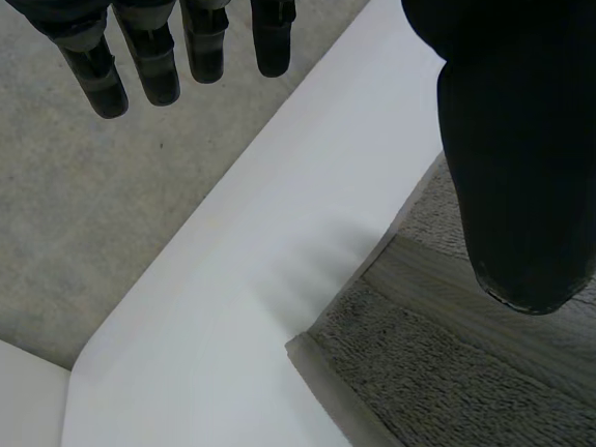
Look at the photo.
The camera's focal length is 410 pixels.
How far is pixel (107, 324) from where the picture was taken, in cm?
around 60.1cm
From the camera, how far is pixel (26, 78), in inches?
around 20.0in
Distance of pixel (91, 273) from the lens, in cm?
around 59.6cm
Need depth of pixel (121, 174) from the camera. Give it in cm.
around 58.2cm
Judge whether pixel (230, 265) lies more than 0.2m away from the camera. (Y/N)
Y
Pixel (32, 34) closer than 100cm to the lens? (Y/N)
Y
